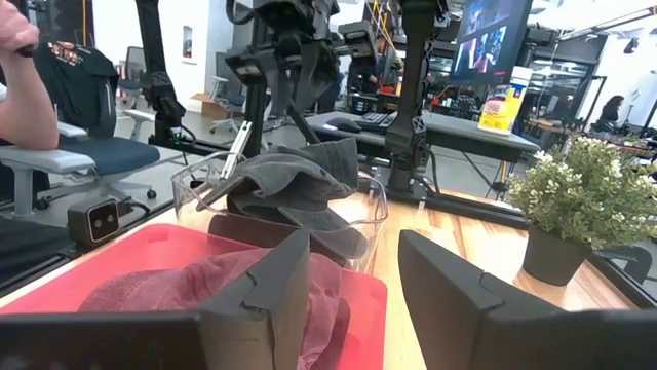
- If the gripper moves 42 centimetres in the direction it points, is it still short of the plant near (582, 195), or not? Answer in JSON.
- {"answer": false}
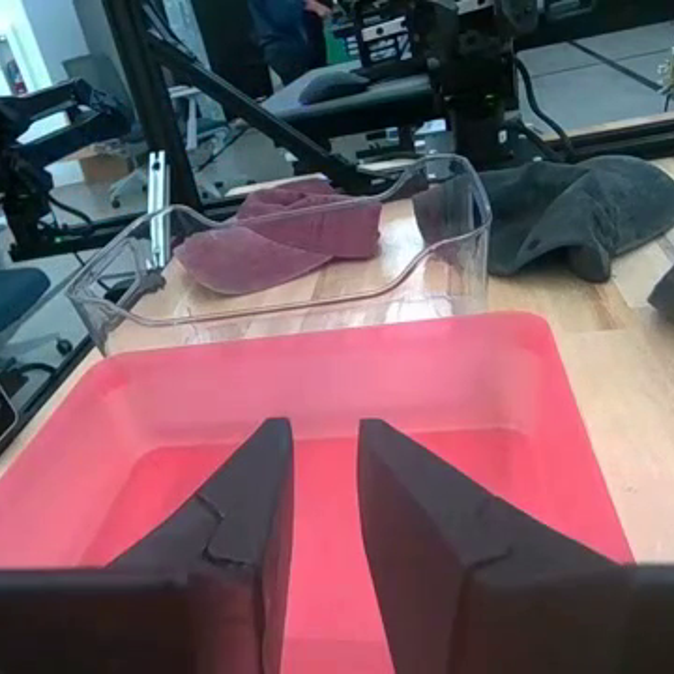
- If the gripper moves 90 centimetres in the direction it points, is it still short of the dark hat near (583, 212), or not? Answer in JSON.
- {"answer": false}
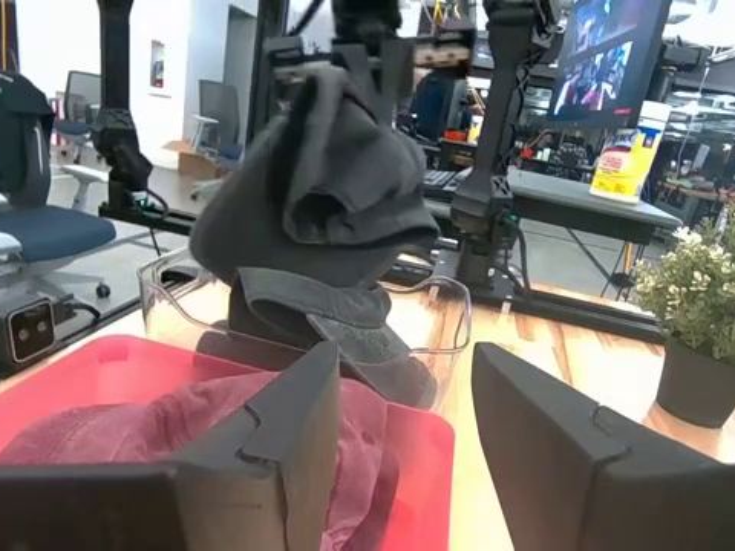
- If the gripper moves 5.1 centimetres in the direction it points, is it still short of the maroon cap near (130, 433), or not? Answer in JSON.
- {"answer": true}
